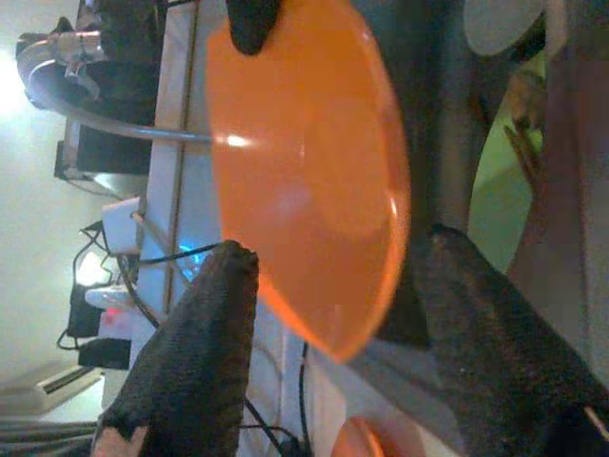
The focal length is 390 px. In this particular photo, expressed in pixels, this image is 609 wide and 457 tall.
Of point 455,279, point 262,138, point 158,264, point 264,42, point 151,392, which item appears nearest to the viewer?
point 151,392

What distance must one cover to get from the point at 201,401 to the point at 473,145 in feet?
1.56

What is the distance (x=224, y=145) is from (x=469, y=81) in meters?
0.35

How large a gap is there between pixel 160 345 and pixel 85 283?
555 mm

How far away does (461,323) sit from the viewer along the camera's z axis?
76mm

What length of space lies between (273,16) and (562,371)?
0.19 meters

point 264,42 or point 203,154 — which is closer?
point 264,42

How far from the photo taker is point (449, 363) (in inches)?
3.17

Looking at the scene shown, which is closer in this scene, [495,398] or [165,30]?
[495,398]

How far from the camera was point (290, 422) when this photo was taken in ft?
1.68

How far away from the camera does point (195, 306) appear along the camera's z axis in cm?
7.5

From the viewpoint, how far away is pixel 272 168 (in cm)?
26.7

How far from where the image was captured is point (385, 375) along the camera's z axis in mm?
241

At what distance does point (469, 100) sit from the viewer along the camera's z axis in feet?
1.57

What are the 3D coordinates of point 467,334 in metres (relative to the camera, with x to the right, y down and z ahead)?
(0.030, 0.020, 0.074)

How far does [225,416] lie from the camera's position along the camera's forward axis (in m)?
0.07

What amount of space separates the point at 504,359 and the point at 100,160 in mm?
683

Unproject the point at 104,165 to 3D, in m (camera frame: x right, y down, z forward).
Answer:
(-0.331, -0.106, 0.624)

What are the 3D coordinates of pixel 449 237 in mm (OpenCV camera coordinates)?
(34, 2, 92)

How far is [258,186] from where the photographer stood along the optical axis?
0.901ft

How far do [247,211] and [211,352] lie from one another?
8.49 inches

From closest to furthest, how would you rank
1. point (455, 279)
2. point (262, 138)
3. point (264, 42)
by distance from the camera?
point (455, 279) < point (264, 42) < point (262, 138)

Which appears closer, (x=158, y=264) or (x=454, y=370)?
(x=454, y=370)
